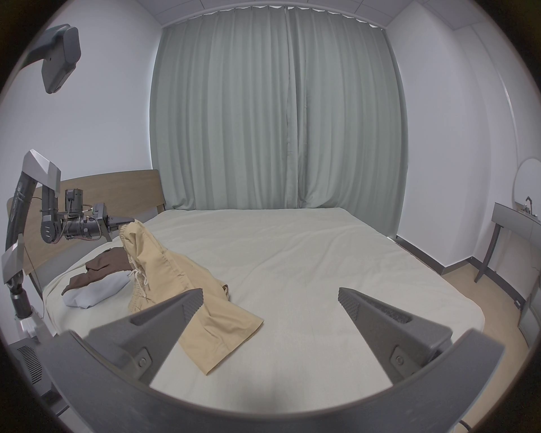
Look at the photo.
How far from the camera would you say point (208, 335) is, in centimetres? around 26.7 centimetres
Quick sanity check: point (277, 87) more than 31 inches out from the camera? yes
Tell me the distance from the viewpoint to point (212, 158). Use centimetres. around 132.4 centimetres
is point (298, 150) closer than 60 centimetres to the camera no
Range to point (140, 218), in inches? around 44.0 inches
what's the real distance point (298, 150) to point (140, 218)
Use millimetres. around 1641 millimetres
